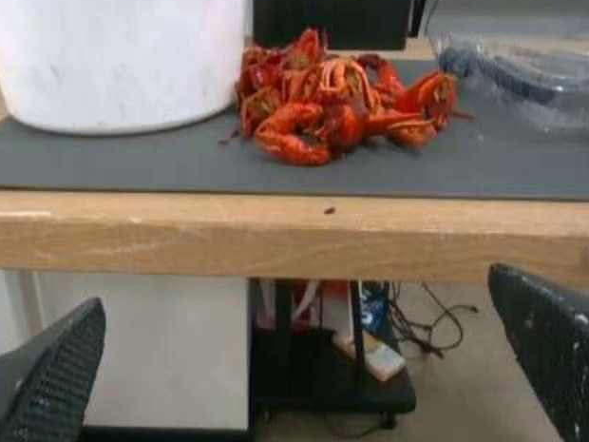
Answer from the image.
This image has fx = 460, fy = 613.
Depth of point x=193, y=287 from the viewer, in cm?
99 centimeters

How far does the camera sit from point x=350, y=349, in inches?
52 inches

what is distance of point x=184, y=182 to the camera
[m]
0.25 meters

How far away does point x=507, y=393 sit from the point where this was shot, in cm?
135 centimeters

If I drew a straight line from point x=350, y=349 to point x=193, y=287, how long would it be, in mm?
536 millimeters

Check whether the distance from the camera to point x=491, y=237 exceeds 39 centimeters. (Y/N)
N

